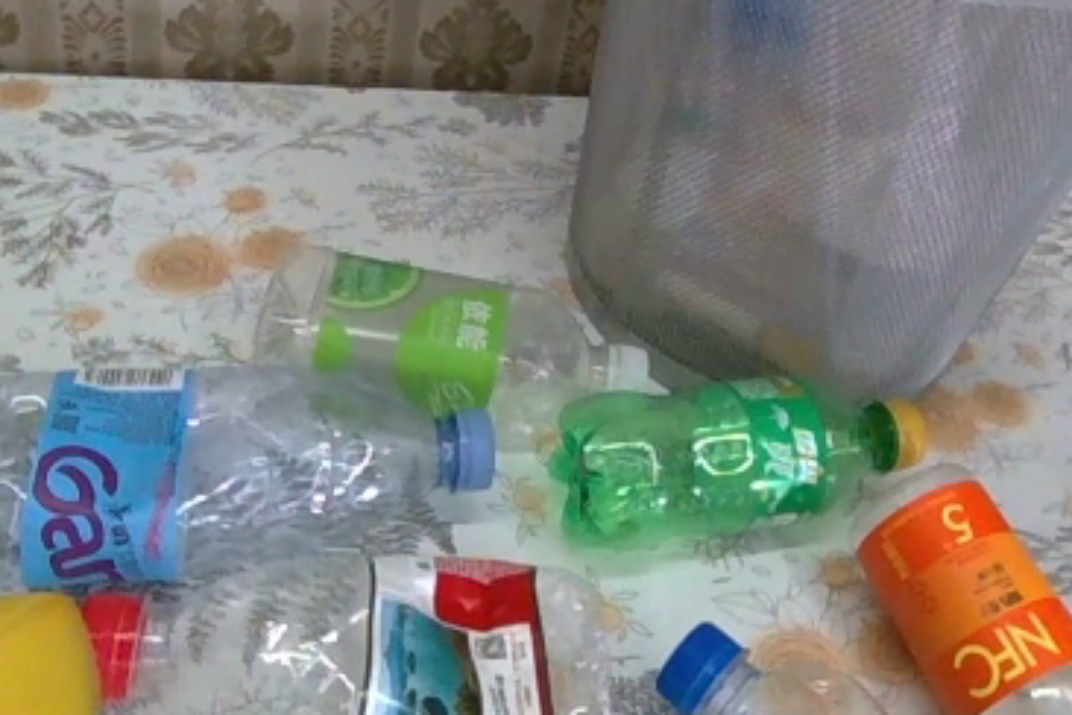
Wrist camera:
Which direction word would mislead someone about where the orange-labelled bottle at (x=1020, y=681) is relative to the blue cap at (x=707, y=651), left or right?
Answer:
Left
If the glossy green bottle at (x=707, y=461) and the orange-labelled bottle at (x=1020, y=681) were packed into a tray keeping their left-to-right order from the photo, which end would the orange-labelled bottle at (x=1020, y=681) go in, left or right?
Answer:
Right
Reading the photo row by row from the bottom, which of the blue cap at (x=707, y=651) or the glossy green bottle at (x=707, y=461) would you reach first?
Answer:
The blue cap
